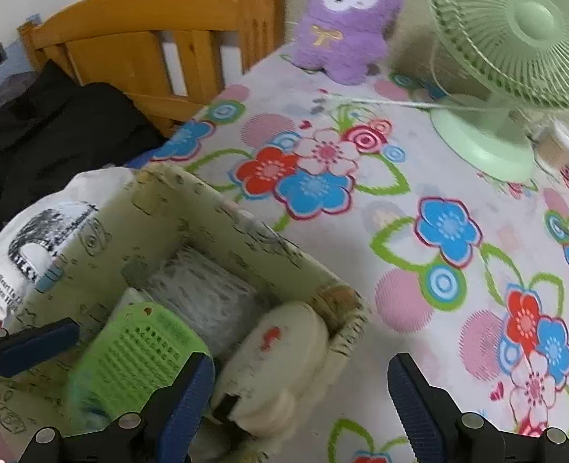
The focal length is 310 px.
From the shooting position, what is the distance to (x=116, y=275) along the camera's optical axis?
0.19 m

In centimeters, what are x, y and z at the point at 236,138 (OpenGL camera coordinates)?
(-5.4, 10.7, -34.1)

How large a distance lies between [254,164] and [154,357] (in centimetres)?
22.1

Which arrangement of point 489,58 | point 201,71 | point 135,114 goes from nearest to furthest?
1. point 489,58
2. point 201,71
3. point 135,114

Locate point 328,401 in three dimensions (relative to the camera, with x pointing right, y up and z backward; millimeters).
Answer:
(31, -121, -196)

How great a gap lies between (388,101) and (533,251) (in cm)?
26.9

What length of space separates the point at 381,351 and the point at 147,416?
0.19 m

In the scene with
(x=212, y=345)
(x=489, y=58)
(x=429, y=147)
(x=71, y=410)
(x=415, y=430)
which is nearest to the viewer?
(x=415, y=430)

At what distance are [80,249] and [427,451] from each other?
0.19 meters

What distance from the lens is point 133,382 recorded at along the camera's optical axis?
136 mm

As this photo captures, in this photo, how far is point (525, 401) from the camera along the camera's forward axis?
18.5cm

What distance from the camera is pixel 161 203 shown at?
0.19 m

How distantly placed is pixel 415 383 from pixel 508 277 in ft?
0.81

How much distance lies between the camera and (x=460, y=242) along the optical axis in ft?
0.89

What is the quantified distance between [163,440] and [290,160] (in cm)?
29.0

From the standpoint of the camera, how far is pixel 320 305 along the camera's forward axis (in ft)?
0.51

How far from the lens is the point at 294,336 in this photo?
140 millimetres

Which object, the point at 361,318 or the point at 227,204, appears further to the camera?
the point at 227,204

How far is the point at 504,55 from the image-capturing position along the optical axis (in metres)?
0.20

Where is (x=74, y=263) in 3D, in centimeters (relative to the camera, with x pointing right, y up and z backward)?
(-12.4, -1.4, -15.3)

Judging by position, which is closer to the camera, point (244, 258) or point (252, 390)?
point (252, 390)

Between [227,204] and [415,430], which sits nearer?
[415,430]

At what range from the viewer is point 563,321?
22.4cm
